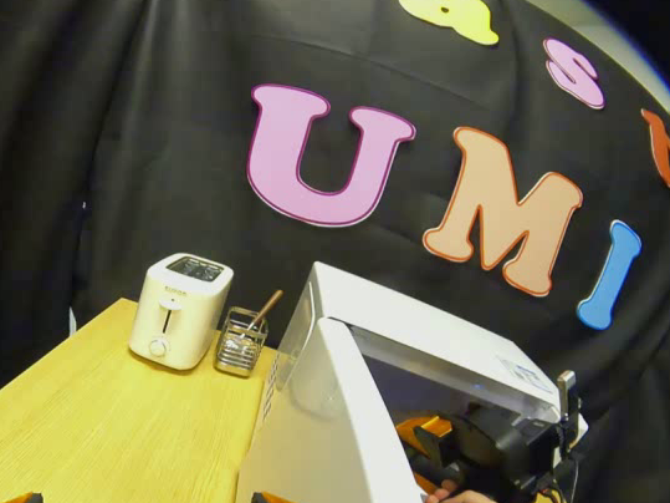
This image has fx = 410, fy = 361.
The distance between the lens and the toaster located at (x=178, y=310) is 0.548 m.
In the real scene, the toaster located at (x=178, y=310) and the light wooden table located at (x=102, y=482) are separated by 0.312 m, point to point.
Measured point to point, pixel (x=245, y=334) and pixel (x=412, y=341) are 0.358 m apart.
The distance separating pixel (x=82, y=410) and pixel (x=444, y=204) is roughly 0.760 m.
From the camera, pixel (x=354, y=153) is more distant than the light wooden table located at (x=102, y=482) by 0.516 m.
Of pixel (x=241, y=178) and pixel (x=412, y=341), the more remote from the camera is pixel (x=241, y=178).
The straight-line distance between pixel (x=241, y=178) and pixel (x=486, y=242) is 0.534 m.
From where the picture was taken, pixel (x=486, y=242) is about 0.808 m away.
